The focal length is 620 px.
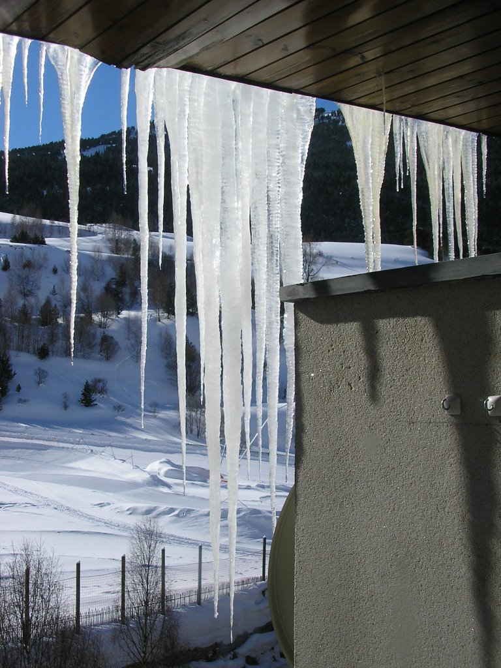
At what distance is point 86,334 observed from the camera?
28.0 m

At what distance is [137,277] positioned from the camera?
37125 mm

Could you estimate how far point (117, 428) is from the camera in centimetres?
2164

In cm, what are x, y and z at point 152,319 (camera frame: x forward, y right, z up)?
(2972, -468, 67)

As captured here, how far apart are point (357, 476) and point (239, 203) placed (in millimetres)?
959

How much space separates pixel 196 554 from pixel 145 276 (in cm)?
1120

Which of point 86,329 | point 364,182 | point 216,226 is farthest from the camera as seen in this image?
point 86,329

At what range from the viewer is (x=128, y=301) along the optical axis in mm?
33625

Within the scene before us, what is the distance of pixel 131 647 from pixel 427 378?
10.4 metres

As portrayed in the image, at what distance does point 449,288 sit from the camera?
4.07 feet

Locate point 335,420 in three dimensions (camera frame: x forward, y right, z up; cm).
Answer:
(148, 20, -21)

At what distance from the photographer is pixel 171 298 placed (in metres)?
33.6

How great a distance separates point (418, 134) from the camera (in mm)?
2420

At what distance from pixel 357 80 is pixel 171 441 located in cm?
1940

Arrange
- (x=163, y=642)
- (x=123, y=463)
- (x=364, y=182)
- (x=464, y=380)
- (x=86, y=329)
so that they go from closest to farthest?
(x=464, y=380), (x=364, y=182), (x=163, y=642), (x=123, y=463), (x=86, y=329)

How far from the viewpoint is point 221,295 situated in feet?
6.29

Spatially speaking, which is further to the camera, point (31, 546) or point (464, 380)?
point (31, 546)

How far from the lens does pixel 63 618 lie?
9.78 meters

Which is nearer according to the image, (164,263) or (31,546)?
(31,546)

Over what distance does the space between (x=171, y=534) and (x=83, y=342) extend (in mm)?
16462

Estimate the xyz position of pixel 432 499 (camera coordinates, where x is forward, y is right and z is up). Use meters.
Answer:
(1.26, 0.37, -0.34)

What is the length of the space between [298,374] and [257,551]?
11.6 meters
